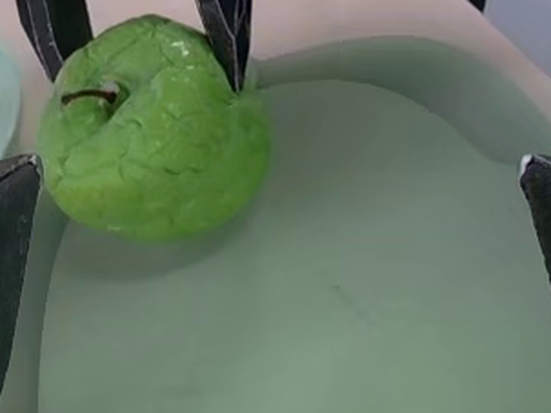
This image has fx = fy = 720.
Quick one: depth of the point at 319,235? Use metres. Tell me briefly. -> Somewhere near 0.246 metres.
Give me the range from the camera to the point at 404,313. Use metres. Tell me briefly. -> The depth is 0.225 metres.
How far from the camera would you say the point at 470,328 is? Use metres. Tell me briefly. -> I'd say 0.218 metres.
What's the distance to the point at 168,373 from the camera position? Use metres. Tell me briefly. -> Roughly 0.228 metres.
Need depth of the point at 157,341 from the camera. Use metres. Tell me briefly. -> Close to 0.235 metres.
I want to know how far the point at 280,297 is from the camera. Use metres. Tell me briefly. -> Roughly 0.236 metres.
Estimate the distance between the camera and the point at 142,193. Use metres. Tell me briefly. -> Looks like 0.214 metres.
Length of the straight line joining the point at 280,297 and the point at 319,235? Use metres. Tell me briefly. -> approx 0.026 metres
